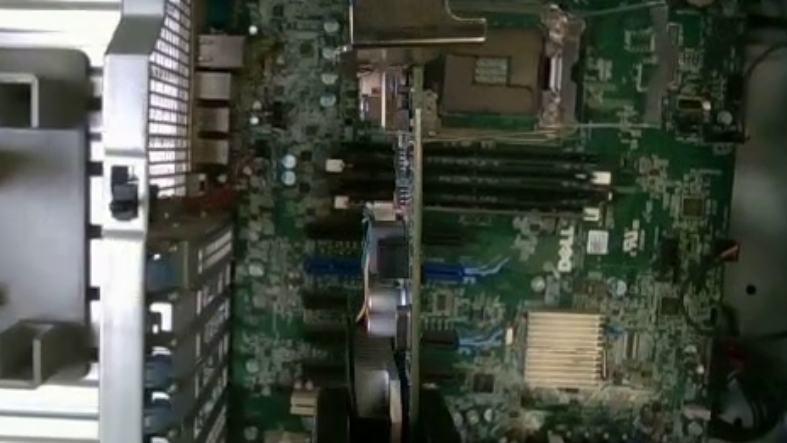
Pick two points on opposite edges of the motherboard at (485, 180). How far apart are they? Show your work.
Actual span ≈ 28.9 cm
Opposite edges: (221, 176), (730, 184)
Span in the image = √((730 − 221)² + (184 − 176)²) = 509 px
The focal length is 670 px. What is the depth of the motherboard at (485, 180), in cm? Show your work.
Depth = focal length × actual span / span in the image = 670 × 28.9 / 509 = 38.0 cm
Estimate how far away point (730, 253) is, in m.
0.36
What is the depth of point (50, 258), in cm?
41.5
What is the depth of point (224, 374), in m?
0.39
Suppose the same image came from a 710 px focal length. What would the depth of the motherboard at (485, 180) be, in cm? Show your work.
Depth = focal length × actual span / span in the image = 710 × 28.9 / 509 = 40.3 cm
